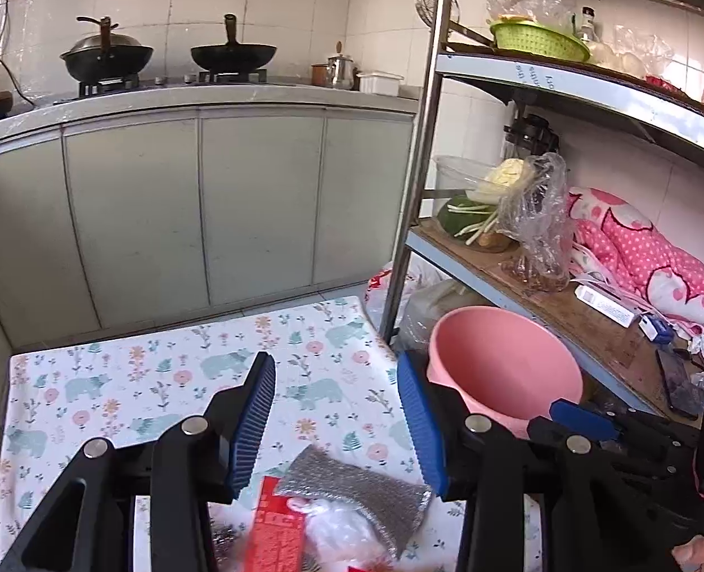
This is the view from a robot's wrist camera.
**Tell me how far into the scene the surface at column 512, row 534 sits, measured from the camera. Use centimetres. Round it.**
5cm.

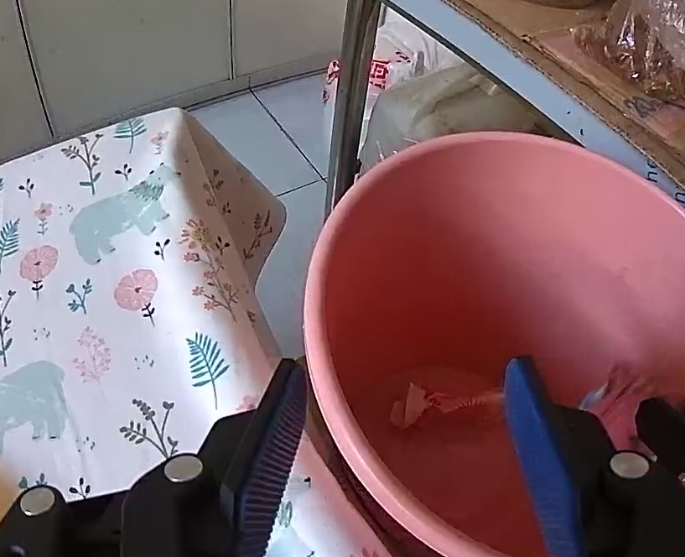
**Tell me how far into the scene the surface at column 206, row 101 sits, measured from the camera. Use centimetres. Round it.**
104cm.

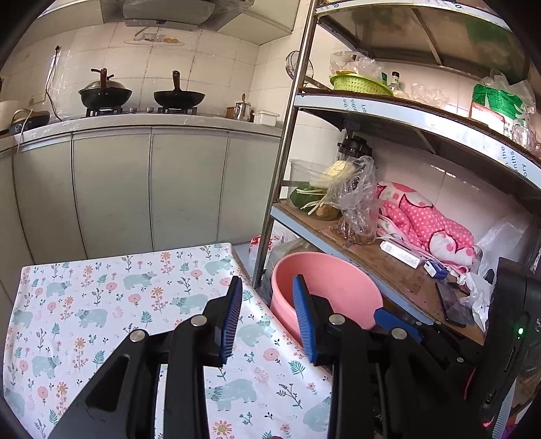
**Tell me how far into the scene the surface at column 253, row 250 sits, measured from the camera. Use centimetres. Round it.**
112cm.

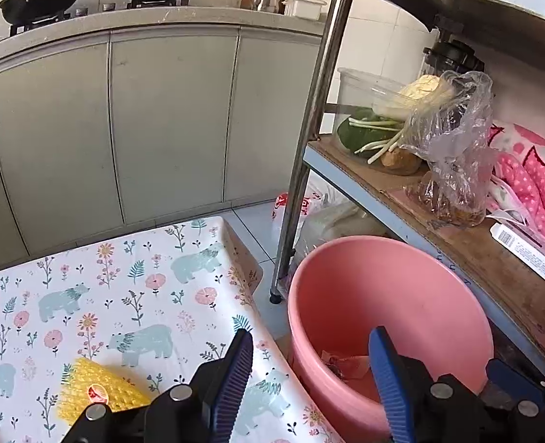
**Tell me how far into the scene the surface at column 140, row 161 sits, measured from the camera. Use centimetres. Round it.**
91cm.

